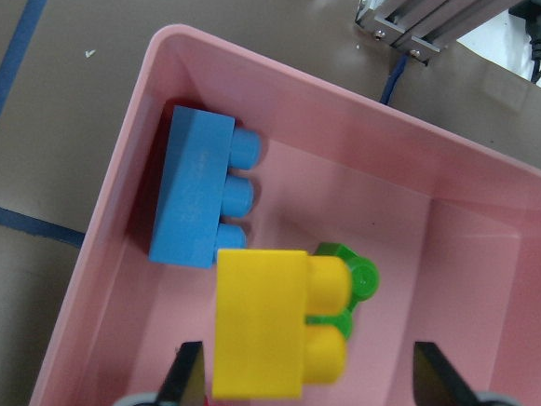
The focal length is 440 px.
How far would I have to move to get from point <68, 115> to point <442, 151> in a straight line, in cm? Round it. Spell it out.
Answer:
twenty-three centimetres
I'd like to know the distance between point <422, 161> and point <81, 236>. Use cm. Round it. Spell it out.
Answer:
twenty-two centimetres
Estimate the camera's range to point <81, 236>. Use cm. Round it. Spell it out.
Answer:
twenty-nine centimetres
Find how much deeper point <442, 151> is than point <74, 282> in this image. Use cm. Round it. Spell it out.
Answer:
five centimetres
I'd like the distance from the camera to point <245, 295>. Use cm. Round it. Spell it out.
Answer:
eighteen centimetres
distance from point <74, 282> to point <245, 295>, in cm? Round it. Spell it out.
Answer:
seven centimetres
